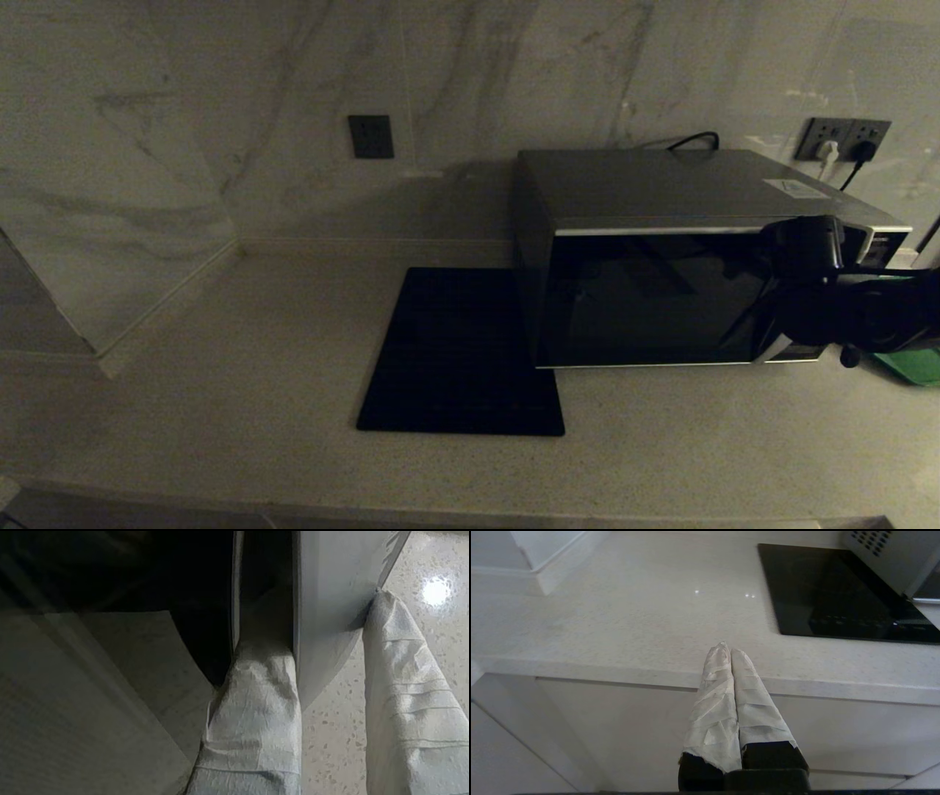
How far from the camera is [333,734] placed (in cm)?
23.9

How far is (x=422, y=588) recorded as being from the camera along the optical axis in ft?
0.87

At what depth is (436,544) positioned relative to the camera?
278mm

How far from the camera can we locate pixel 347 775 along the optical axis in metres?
0.23

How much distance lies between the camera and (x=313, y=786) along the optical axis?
235 mm

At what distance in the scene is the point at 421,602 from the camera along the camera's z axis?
0.26 meters

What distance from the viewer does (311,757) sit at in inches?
9.44

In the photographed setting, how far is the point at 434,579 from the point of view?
0.27 metres
